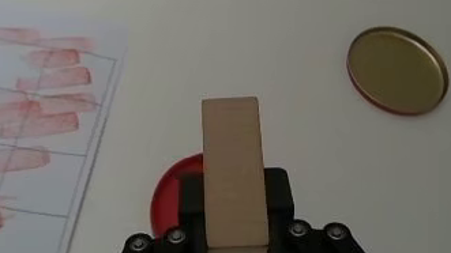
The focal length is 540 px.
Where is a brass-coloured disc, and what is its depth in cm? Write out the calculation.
Location: (399, 72)
Endpoints: (349, 47), (445, 95)
Size in the image = sqrt((445 - 349)^2 + (95 - 47)^2) = 107 px
True size ≈ 6.8 cm
Distance = focal length * true size / size in the image = 540 * 6.8 / 107 = 34.3 cm
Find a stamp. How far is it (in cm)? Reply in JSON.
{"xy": [230, 170], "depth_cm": 16.3}
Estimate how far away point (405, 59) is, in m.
0.351
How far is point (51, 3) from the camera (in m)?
0.339
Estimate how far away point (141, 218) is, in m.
0.273
